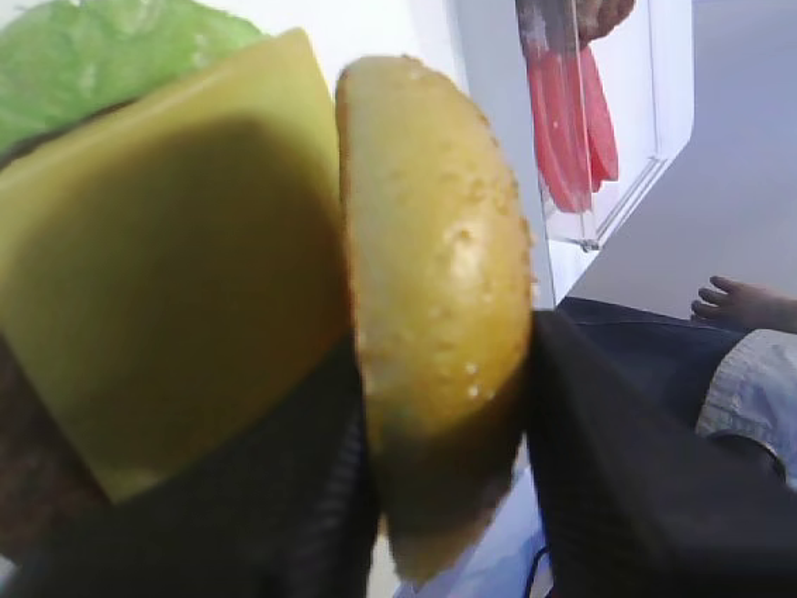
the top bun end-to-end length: 3.1 in
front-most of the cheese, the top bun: the top bun
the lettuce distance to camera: 5.4 in
